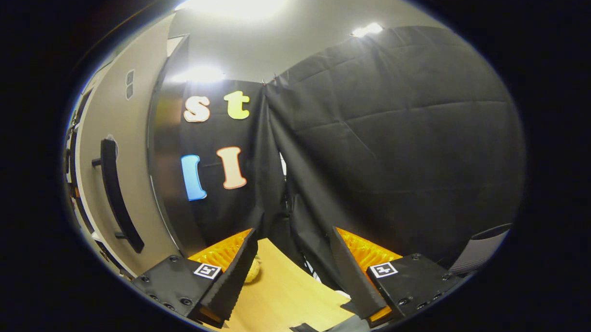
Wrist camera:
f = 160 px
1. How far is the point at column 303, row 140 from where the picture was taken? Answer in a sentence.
The point at column 303, row 140 sits about 879 millimetres away.
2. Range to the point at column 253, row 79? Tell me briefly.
1186 millimetres from the camera.
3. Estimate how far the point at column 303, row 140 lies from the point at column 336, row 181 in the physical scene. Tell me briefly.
Approximately 328 millimetres.
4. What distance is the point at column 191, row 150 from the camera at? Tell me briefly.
Approximately 769 millimetres.
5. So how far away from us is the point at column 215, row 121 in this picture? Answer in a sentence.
The depth is 900 millimetres.
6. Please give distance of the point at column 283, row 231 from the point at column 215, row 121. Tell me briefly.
Roughly 1003 millimetres.
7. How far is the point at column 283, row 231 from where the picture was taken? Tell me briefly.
Roughly 1029 millimetres.
